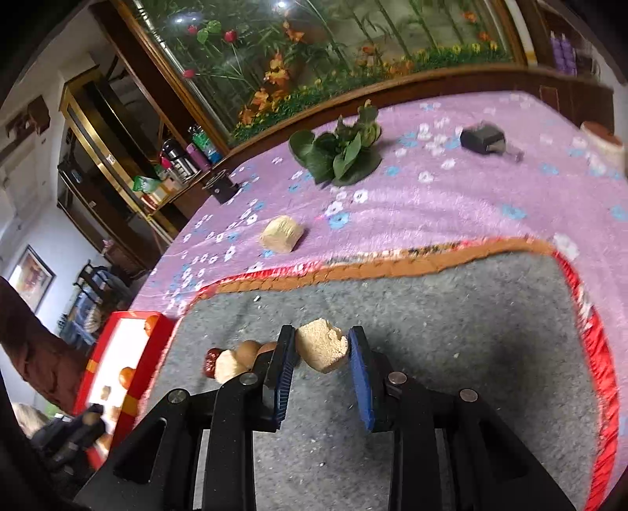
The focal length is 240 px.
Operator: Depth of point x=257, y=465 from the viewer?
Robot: 11.8 centimeters
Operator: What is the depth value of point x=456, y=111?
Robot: 30.7 centimeters
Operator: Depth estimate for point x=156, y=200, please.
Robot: 168.3 centimeters
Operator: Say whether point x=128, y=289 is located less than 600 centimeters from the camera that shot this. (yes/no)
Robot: yes
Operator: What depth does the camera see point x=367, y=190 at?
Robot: 26.4 centimeters
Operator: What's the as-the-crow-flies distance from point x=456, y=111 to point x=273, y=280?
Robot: 41.5 centimeters
